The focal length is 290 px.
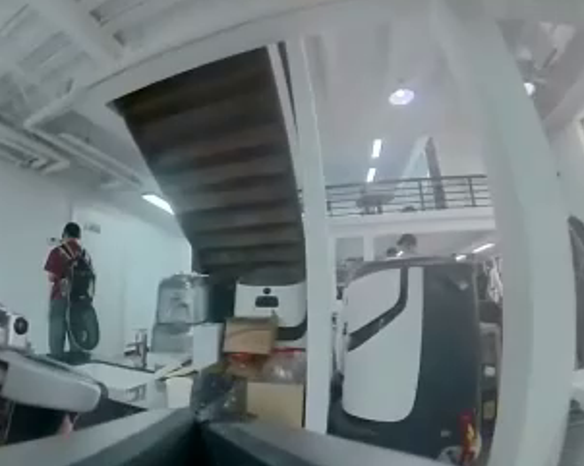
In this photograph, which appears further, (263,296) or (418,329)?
(263,296)

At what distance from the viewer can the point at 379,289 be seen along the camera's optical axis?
153.8 centimetres

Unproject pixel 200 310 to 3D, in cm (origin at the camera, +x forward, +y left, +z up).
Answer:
(218.8, 71.0, -61.9)

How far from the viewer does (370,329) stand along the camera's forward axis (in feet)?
4.918

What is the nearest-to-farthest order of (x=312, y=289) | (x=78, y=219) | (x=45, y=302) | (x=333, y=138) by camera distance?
(x=312, y=289) → (x=45, y=302) → (x=78, y=219) → (x=333, y=138)

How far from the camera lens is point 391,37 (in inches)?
168.42

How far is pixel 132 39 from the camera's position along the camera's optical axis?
161.4 cm

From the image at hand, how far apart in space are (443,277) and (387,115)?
17.838 ft

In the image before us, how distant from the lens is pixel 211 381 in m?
0.958

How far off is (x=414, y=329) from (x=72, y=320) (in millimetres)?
2549

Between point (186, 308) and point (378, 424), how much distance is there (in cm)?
159.1

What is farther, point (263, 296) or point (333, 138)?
point (333, 138)

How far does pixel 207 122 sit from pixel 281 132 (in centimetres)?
58.1

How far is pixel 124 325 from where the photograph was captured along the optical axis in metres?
3.476

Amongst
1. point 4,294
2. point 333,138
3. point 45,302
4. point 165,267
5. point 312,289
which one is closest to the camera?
point 312,289

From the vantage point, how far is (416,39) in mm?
4312

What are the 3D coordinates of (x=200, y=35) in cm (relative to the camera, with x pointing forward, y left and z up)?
(149.9, 45.6, 116.9)

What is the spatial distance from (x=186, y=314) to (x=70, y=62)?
2201 millimetres

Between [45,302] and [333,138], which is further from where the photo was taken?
[333,138]

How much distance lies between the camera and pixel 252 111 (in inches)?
84.73

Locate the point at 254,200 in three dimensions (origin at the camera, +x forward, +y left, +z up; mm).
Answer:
(2734, 341, 310)

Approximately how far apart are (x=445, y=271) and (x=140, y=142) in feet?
7.888

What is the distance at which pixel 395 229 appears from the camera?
21.594ft
